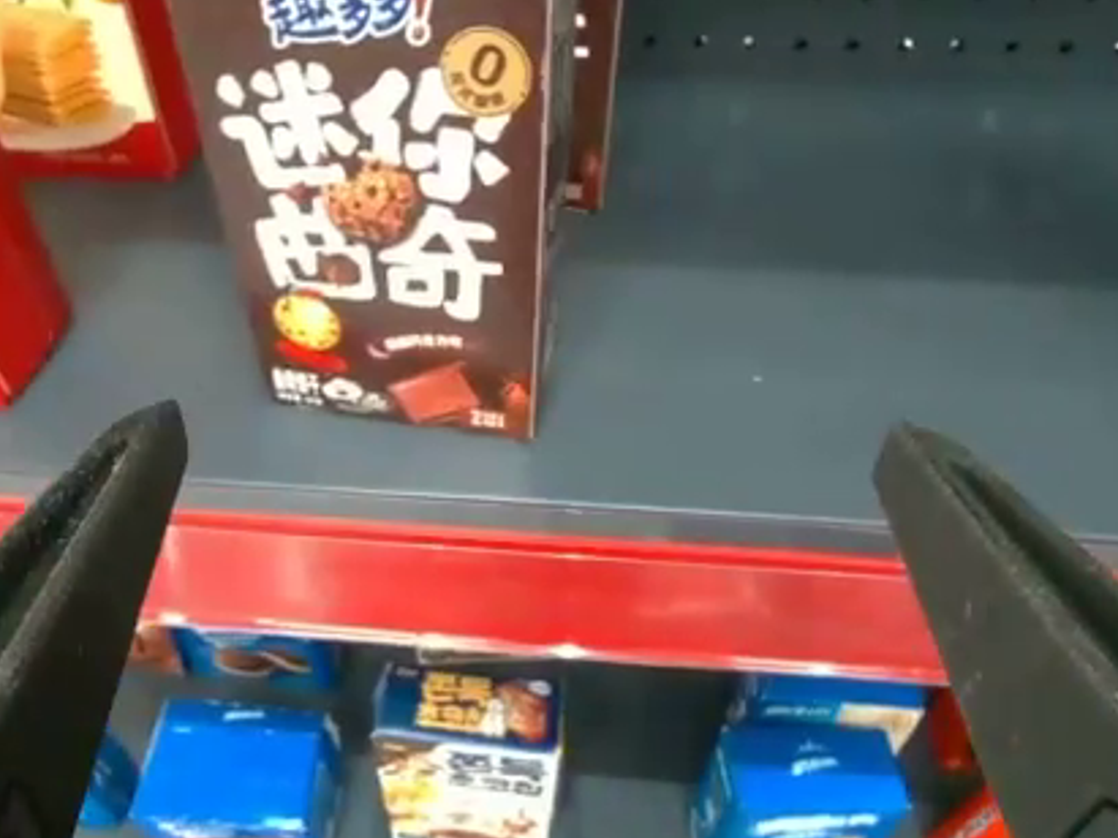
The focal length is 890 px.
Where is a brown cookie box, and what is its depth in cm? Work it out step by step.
Pixel: (393, 197)
Endpoints: (221, 214), (553, 214)
Apparent size = 553 - 221 = 332 px
Physical size ~ 8.5 cm
Depth = focal length * physical size / apparent size = 890 * 8.5 / 332 = 22.8 cm
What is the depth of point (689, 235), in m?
0.342
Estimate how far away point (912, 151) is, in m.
0.382
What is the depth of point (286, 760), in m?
0.530
